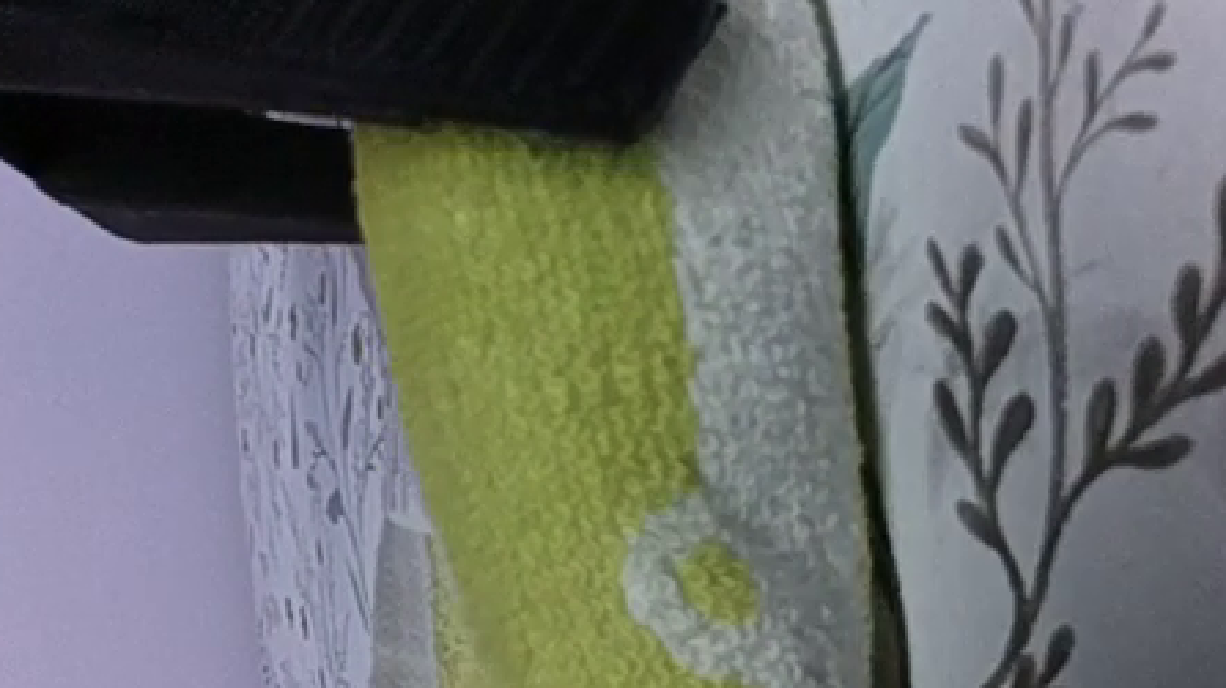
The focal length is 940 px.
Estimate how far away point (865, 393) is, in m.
0.093
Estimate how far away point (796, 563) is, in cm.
7.2
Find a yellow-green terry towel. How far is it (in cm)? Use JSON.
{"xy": [618, 322], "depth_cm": 7.1}
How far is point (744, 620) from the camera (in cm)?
6.7
